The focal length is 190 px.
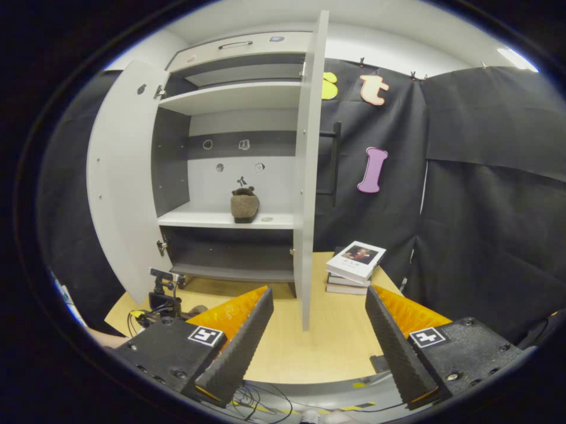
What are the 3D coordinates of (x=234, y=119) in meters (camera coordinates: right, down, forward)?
(-0.219, -0.433, 0.686)

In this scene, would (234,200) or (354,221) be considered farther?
(354,221)

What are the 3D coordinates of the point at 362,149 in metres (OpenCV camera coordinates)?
(0.434, -0.411, 0.945)

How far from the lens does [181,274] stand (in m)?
0.571

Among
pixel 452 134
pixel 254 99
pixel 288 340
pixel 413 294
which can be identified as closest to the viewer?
pixel 288 340

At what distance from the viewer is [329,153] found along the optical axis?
3.188ft

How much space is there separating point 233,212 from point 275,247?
12.22 inches

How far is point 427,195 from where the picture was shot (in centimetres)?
90.3

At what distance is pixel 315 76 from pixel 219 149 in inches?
24.74

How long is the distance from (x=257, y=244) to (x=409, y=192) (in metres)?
0.932

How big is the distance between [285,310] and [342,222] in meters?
0.691

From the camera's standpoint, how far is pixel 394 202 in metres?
0.992

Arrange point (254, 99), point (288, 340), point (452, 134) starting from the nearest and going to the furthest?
point (288, 340)
point (254, 99)
point (452, 134)

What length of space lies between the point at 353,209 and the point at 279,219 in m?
0.629

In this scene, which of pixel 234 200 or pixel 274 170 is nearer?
pixel 234 200

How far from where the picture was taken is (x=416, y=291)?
94.8 cm

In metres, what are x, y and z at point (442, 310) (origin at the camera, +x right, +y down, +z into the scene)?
(0.894, 0.667, 0.650)

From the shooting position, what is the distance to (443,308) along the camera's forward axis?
2.114 ft

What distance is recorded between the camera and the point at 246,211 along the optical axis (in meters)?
0.522

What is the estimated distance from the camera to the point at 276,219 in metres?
0.572

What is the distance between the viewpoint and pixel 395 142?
902mm

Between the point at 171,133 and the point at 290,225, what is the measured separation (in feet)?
1.928

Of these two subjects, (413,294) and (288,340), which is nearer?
(288,340)
